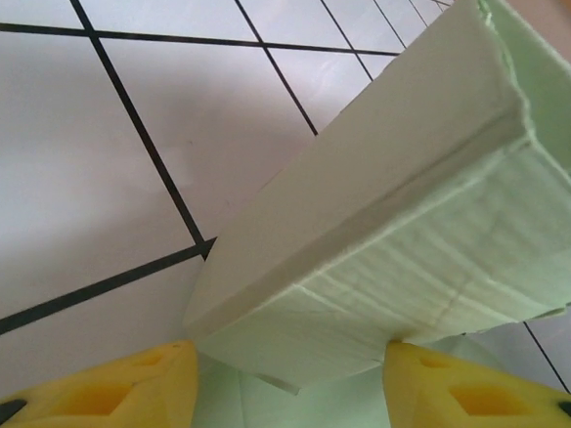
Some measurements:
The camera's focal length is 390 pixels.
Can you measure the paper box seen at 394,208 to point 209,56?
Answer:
16.5 centimetres
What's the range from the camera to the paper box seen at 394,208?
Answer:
6.1 centimetres
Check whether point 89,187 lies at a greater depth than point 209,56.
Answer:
no
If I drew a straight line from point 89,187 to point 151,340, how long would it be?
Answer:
5.5 centimetres
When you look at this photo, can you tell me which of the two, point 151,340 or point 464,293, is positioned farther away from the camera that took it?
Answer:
point 151,340
